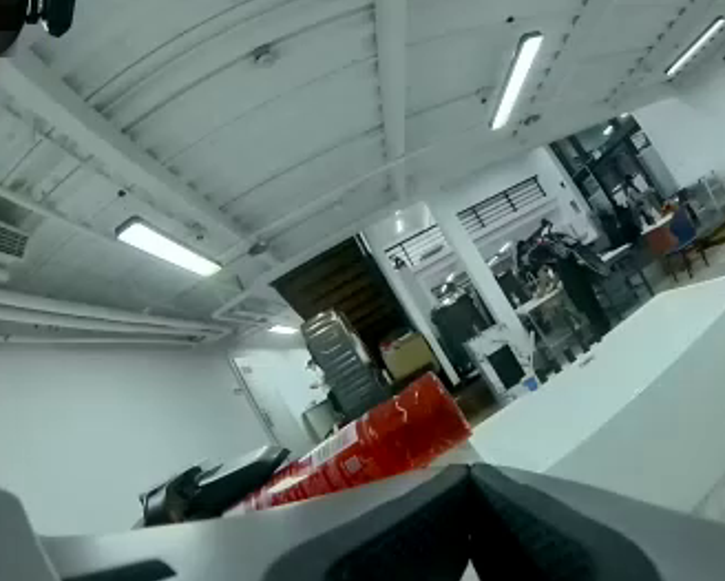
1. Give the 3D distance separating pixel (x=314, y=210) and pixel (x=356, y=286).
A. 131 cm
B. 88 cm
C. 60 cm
A
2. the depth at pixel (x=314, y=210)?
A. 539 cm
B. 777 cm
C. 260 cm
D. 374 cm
D
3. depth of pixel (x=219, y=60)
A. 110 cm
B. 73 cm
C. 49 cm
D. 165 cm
D
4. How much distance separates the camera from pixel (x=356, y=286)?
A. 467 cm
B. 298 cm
A
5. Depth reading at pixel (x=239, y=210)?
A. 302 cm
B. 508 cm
A
